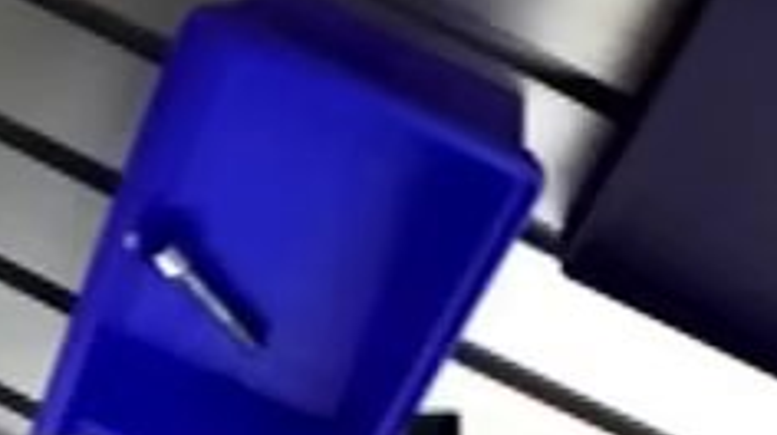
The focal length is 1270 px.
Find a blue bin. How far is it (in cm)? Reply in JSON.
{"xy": [330, 173], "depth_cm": 40.2}
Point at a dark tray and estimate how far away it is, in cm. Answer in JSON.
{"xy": [752, 225], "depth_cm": 40.4}
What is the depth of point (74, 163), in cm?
40.8
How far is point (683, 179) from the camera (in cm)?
39.6
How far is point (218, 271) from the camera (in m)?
0.416
